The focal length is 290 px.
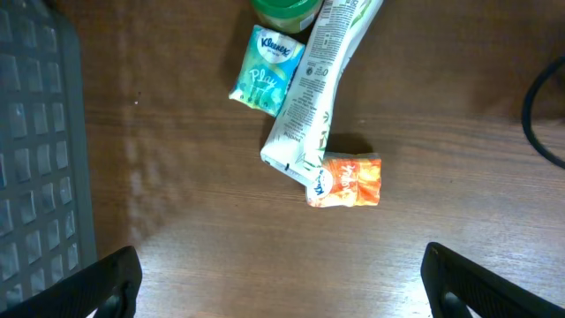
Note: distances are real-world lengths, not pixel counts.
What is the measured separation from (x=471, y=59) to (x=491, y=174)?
122 millimetres

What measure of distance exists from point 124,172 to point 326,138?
238mm

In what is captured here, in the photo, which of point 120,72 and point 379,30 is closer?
point 379,30

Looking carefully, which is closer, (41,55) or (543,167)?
(41,55)

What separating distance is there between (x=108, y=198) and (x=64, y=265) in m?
0.083

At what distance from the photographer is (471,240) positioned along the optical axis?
31.9 centimetres

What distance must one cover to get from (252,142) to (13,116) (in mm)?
201

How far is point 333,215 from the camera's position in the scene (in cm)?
32.5

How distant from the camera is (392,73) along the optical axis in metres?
0.292

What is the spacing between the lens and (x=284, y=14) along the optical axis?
0.223 metres

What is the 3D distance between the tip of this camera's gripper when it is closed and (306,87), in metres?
0.201

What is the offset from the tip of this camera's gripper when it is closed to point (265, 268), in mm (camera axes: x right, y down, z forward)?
(-21, 98, 249)

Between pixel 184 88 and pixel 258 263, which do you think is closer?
pixel 184 88

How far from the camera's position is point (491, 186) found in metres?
0.306

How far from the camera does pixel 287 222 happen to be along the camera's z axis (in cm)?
33.1

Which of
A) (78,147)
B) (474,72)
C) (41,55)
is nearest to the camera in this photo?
(41,55)

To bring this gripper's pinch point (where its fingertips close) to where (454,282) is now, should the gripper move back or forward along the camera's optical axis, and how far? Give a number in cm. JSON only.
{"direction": "back", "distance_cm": 2.0}

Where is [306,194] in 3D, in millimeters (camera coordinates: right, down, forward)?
(24, 37, 301)

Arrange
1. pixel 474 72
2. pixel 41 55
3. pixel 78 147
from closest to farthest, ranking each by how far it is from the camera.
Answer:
pixel 41 55 → pixel 474 72 → pixel 78 147

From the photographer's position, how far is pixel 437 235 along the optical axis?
32.1cm

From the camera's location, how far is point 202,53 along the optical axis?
302 millimetres

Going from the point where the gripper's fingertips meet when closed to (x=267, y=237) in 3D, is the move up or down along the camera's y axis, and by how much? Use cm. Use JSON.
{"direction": "down", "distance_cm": 5.7}

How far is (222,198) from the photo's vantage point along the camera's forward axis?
331 mm

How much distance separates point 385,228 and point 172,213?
248 millimetres

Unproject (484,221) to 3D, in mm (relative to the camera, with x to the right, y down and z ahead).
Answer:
(222, 68, 314)

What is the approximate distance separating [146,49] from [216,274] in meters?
0.270

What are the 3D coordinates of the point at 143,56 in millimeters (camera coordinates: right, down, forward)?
(-151, -112, 307)
